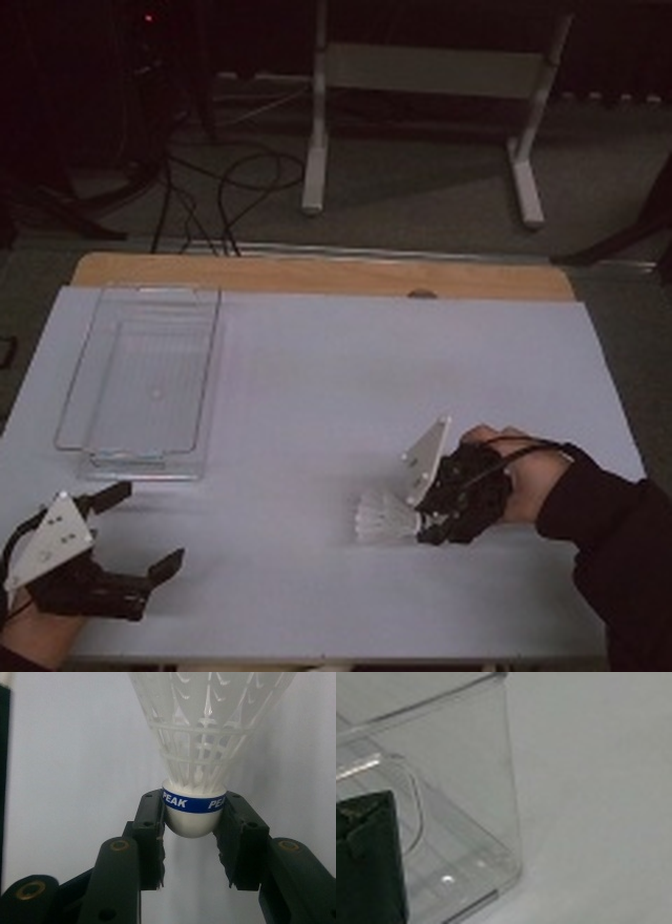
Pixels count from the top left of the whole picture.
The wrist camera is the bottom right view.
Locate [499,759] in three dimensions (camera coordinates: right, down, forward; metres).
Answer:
(0.000, -0.011, 0.166)

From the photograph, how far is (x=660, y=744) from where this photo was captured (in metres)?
0.26

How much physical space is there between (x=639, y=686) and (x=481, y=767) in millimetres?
173

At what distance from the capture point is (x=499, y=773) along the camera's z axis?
168mm

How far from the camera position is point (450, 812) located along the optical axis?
166 millimetres

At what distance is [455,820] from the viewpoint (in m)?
0.17

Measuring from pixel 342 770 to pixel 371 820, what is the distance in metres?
0.06

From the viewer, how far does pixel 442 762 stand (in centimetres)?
15.5

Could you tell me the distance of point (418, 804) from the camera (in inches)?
6.10

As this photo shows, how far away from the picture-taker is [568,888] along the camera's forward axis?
0.20 m

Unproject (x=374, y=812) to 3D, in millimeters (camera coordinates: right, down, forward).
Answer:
(-17, 2, 86)

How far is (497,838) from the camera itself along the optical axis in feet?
0.60

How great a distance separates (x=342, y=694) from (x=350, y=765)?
0.15m

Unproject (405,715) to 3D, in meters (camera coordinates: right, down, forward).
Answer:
(-0.022, -0.019, 0.142)

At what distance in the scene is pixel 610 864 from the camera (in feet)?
0.66

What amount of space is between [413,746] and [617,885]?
87 mm
